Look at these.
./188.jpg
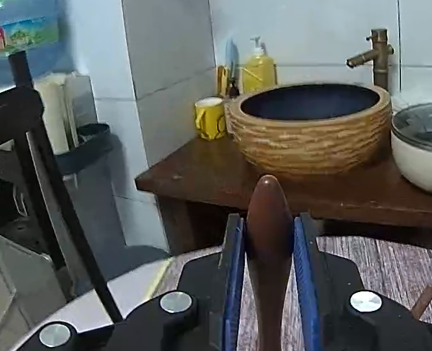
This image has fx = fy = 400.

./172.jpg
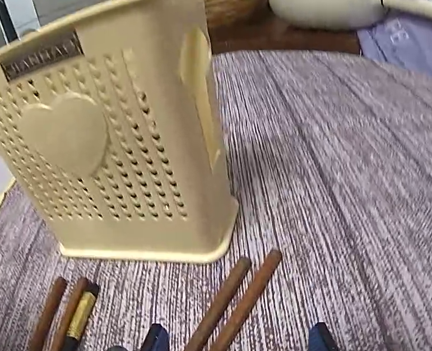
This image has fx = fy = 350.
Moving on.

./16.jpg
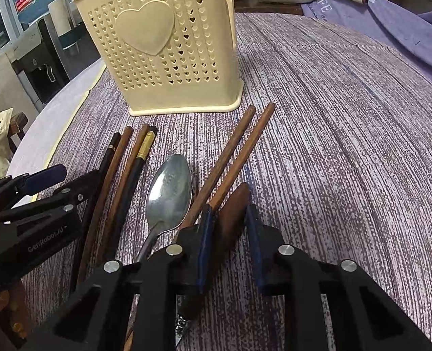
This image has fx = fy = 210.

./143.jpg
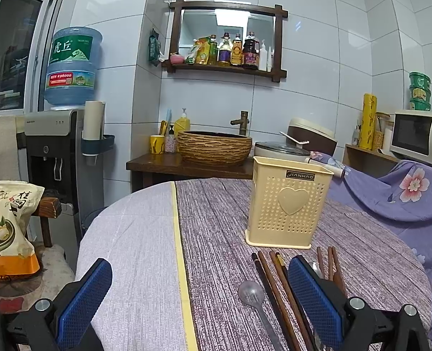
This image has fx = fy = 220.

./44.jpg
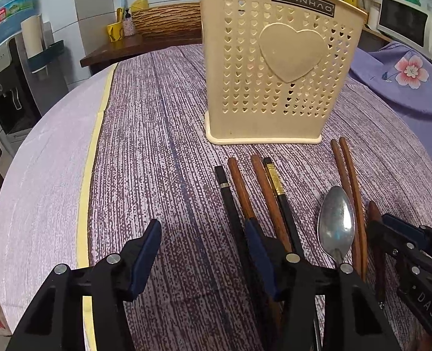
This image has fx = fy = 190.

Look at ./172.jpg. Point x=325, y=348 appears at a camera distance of 91 mm.
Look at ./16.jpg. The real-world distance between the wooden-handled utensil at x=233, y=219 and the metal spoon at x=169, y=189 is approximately 46 mm.
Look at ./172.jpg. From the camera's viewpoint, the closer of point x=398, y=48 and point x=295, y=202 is point x=295, y=202.
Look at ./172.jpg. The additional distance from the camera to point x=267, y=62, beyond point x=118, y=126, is 364 mm.
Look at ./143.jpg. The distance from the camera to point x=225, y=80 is 1311 mm.
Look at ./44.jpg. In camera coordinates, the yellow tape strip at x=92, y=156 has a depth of 177 mm.
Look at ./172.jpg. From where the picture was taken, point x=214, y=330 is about 167 mm away.
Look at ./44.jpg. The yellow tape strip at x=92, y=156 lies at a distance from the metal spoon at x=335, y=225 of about 236 mm.
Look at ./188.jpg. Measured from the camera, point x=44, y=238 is 976 mm away.
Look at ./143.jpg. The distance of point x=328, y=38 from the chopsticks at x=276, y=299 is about 1631 mm.
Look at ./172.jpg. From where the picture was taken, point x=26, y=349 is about 175 mm away.
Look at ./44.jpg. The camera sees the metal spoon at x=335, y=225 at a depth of 116 mm.
